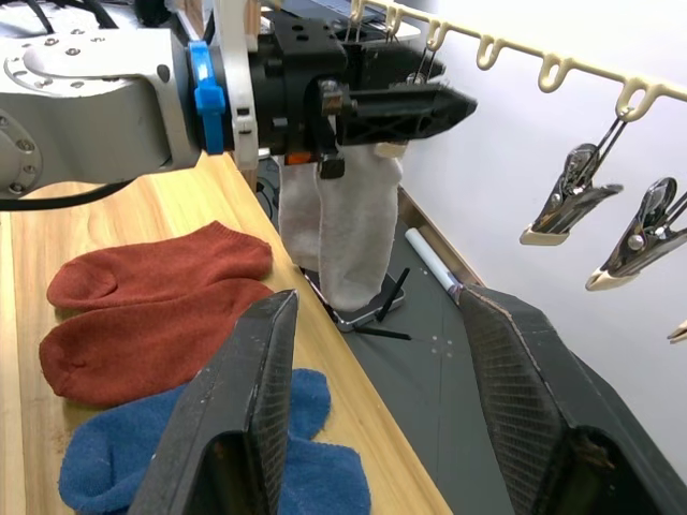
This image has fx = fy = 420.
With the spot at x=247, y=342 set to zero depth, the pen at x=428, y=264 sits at 126.5 centimetres.
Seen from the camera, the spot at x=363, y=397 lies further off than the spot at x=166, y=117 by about 18.7 centimetres.
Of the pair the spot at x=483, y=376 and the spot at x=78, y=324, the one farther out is the spot at x=78, y=324.
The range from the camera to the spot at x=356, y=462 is 31.2 centimetres.
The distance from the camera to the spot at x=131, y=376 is 30.6 centimetres.
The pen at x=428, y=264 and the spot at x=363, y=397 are 101.2 centimetres apart.
